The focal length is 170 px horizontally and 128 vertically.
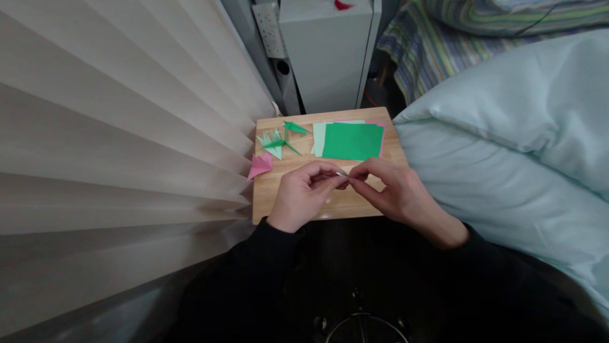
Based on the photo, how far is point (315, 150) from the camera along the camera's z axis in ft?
1.52

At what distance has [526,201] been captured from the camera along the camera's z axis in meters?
0.25

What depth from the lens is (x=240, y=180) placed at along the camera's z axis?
457 mm

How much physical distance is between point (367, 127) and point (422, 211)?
14.63 inches

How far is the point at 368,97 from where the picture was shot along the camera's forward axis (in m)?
0.96

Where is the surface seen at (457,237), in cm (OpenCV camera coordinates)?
(16.4, 9.4, 16.7)

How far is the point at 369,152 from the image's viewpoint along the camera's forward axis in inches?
17.13

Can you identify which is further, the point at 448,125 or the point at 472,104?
the point at 448,125

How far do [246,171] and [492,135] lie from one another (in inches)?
21.58

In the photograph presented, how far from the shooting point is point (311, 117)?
51.0 centimetres

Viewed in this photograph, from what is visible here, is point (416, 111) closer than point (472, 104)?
No

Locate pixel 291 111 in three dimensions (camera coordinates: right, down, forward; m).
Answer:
(-0.066, -0.405, 0.868)

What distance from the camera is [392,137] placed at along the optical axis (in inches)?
17.42

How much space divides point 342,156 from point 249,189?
27.7 cm

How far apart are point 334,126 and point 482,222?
0.44m

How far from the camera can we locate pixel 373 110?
1.582ft

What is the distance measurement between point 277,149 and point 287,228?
331mm

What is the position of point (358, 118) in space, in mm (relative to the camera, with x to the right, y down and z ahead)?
(161, -208, 480)

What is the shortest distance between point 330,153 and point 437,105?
269mm

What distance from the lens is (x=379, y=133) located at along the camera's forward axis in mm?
451
